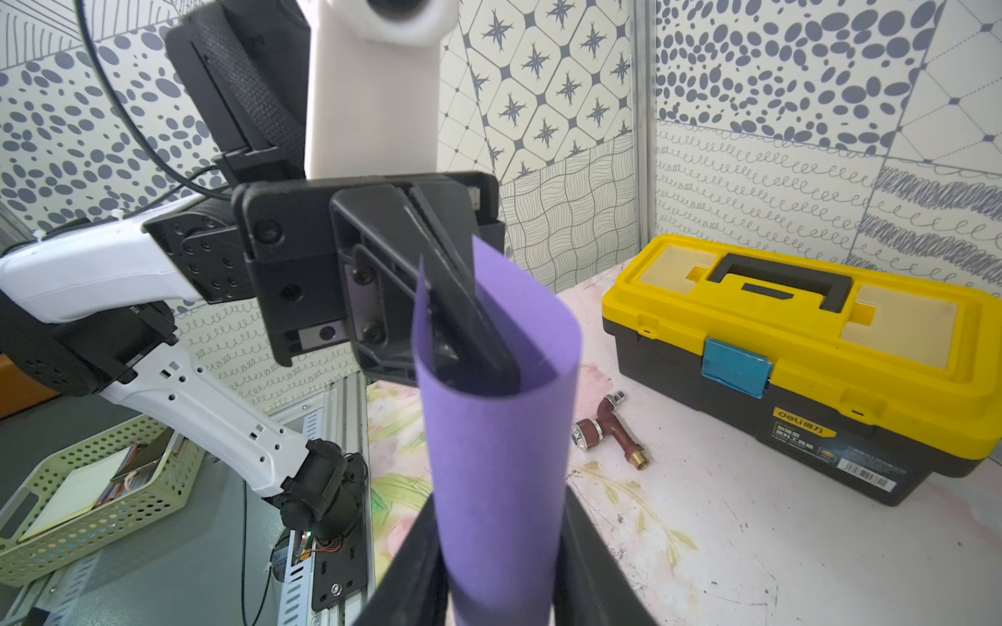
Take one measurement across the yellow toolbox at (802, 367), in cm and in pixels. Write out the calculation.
Actual size ≈ 22.2 cm
Opposite edges: (787, 453), (821, 262)
Size in pixels = √((821 − 787)² + (453 − 262)²) = 194 px
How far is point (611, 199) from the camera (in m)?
0.808
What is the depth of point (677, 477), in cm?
46.1
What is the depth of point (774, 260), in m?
0.451
